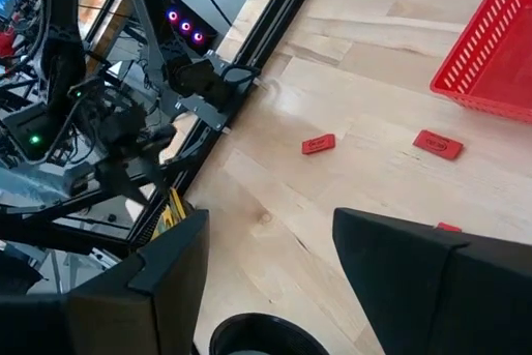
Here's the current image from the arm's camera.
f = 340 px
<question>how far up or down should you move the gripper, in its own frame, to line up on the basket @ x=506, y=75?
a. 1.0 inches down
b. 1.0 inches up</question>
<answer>b.</answer>
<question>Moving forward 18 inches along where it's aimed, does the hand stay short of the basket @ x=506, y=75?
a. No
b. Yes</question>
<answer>a.</answer>
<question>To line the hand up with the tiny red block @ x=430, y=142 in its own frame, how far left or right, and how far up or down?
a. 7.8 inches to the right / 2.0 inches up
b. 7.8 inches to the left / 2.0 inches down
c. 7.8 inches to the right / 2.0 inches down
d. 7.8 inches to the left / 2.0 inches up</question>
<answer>c.</answer>
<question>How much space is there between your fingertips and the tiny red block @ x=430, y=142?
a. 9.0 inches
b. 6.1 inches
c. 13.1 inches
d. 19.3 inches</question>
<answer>c.</answer>
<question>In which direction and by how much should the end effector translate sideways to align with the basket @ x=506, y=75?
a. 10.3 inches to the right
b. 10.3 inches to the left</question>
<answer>a.</answer>
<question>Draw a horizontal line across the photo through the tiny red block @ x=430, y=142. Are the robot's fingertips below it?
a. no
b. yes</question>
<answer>b.</answer>
